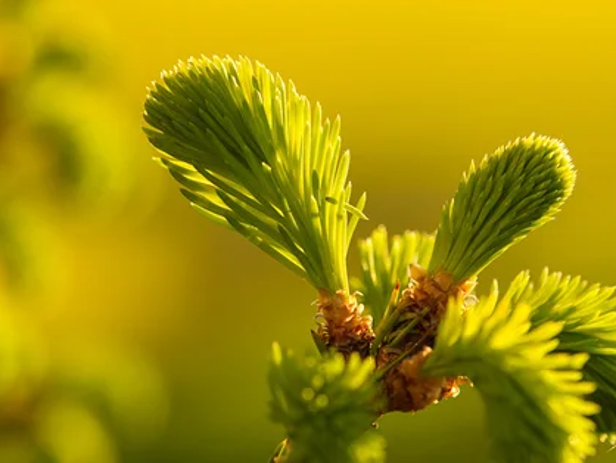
The overall length of the green pine needle at column 257, row 161 works out to 3 centimetres.
From the viewpoint of this photo, the green pine needle at column 257, row 161 is 15 centimetres away.
